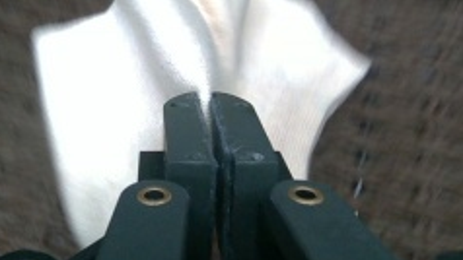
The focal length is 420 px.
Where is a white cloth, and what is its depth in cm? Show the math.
Position in the image: (207, 30)
Opposite edges: (46, 118), (330, 29)
Apparent size = √((330 − 46)² + (118 − 29)²) = 298 px
Real size ≈ 11.1 cm
Distance = focal length × real size / apparent size = 420 × 11.1 / 298 = 15.6 cm
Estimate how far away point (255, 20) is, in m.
0.159
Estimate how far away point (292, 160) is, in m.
0.135
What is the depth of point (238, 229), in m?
0.080
